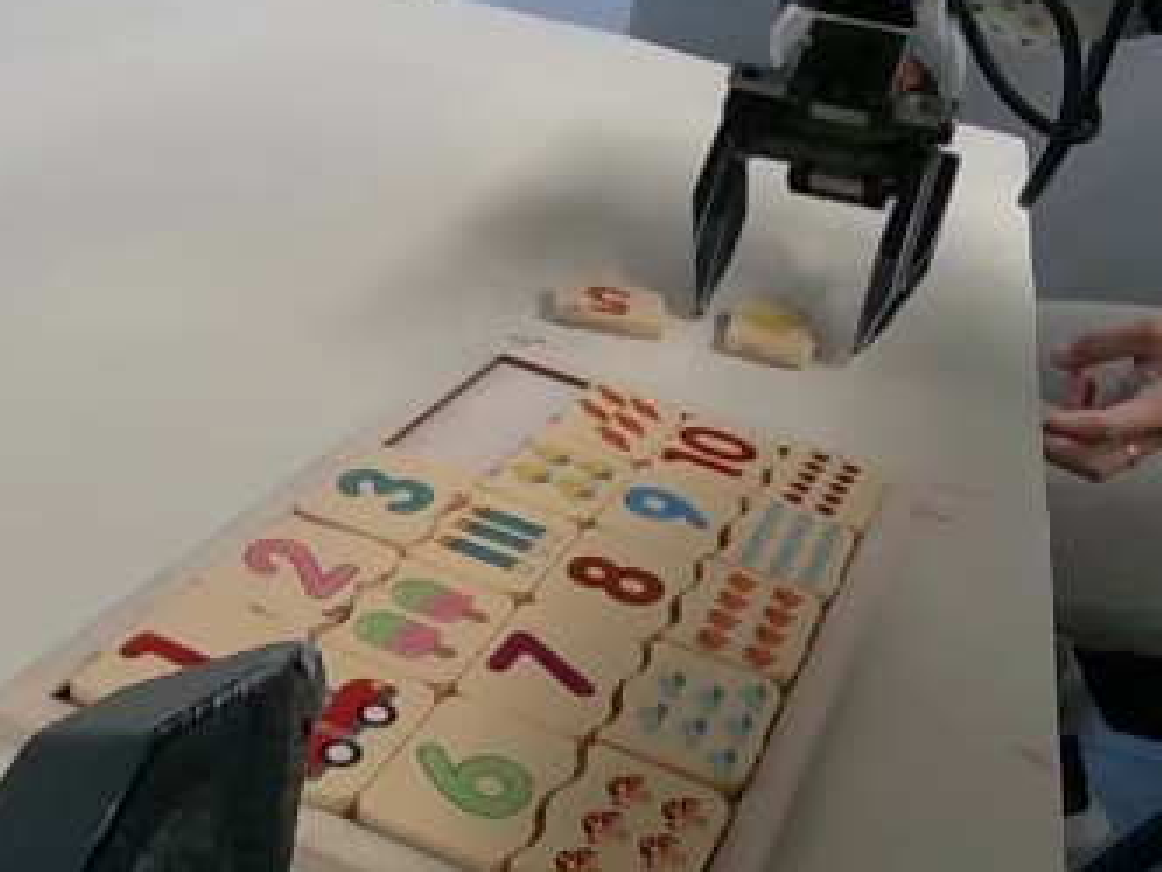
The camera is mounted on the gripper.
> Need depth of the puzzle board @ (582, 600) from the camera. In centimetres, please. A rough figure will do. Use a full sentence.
The z-distance from the camera to the puzzle board @ (582, 600) is 29 cm.
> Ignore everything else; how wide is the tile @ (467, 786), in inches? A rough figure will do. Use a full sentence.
For the tile @ (467, 786), the width is 1 in.
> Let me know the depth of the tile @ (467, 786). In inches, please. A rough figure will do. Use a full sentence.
The distance between the lens and the tile @ (467, 786) is 9 in.
